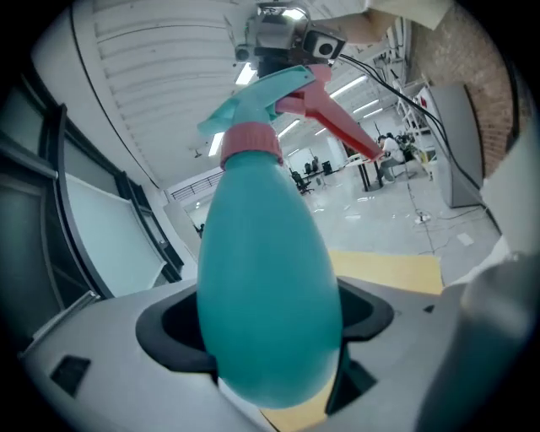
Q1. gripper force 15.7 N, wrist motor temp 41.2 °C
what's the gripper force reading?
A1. 15.7 N

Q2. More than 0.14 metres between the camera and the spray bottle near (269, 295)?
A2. No.

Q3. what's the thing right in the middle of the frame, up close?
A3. It's a teal spray bottle with a pink trigger.

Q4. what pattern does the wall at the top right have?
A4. Brown, brick-like texture

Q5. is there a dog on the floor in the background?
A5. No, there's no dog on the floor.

